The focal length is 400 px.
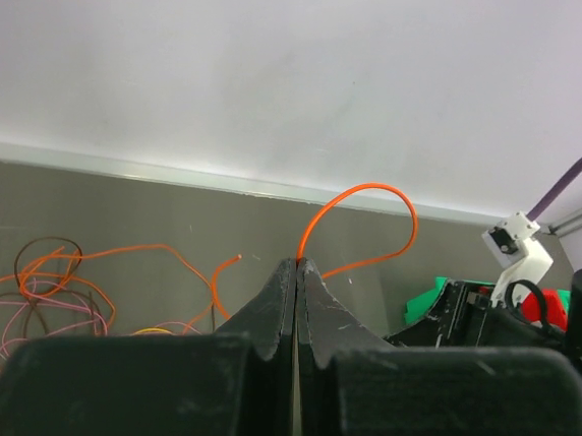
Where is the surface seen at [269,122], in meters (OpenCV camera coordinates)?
(-0.026, -0.116, 0.481)

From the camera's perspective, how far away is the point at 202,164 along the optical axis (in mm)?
530

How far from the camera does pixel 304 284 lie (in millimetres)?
113

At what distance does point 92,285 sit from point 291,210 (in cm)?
26.9

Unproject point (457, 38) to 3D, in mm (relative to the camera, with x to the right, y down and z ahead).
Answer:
(172, -186, 406)

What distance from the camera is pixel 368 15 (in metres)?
0.373

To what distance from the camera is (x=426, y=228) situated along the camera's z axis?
2.182 ft

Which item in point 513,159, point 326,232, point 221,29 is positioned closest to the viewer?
point 221,29

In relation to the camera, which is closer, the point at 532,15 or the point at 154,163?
the point at 532,15

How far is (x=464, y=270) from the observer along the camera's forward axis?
0.652m

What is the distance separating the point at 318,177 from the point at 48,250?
35.8 centimetres

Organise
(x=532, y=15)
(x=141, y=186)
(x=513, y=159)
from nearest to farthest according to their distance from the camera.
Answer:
(x=532, y=15) → (x=141, y=186) → (x=513, y=159)

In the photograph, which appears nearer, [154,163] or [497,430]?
[497,430]

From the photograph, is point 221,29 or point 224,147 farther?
point 224,147

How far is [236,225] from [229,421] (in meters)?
0.485

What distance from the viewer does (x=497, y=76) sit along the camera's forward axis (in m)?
0.461

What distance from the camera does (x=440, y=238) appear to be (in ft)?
2.189

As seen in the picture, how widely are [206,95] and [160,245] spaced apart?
0.581ft

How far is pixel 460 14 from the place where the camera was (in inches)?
15.07

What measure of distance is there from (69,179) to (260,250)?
0.238m

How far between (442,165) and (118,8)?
476mm

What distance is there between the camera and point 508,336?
30.3cm

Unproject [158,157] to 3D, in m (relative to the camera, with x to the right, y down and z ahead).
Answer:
(-0.169, -0.078, 0.506)
